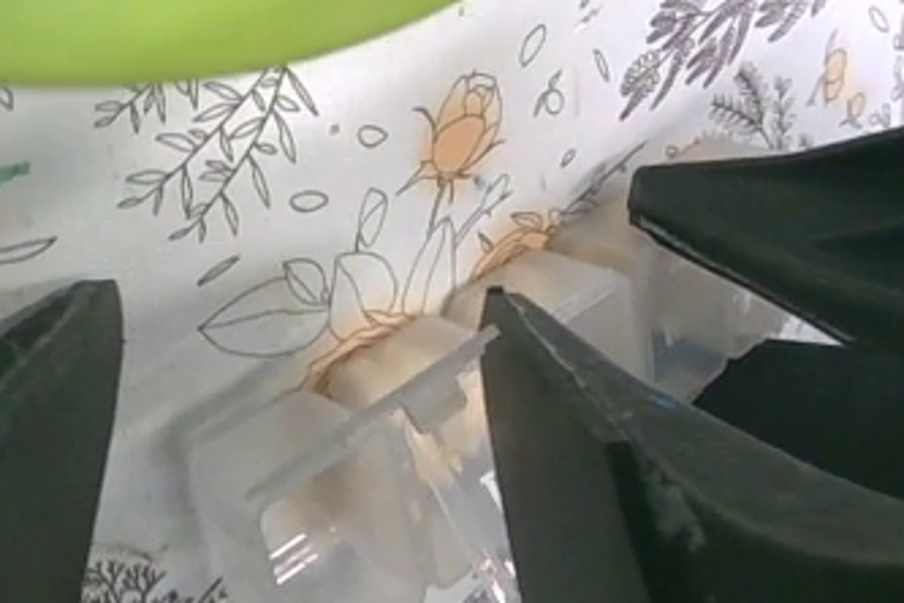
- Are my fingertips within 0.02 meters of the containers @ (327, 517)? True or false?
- false
